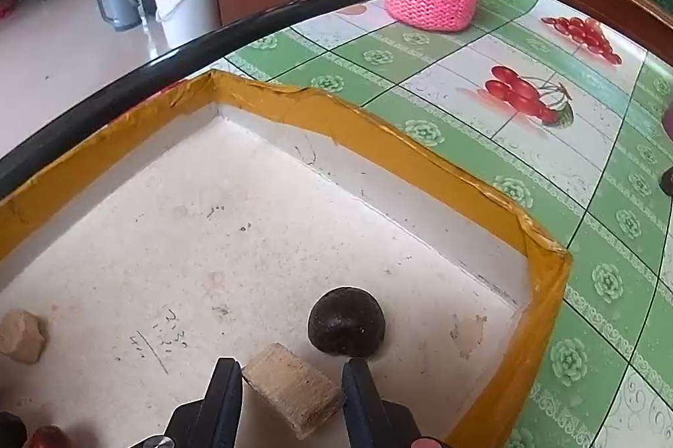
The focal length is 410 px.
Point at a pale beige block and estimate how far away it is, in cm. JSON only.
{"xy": [302, 395], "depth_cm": 10.3}
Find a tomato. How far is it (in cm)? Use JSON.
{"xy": [48, 446], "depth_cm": 10.6}
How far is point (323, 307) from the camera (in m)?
0.137
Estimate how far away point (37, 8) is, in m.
2.335
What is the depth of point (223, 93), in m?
0.191
